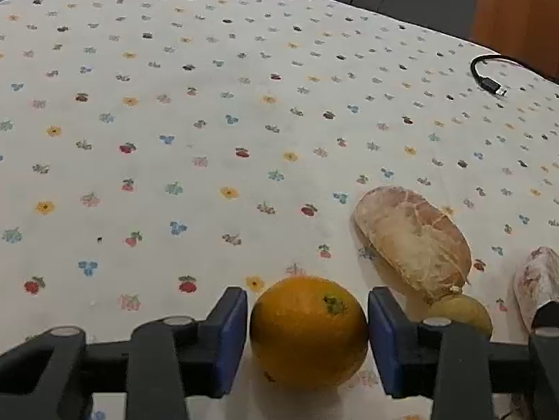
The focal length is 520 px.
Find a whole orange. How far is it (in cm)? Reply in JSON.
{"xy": [307, 322], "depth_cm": 13.1}
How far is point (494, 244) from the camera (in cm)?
25.8
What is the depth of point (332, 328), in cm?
13.1
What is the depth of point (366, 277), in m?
0.213
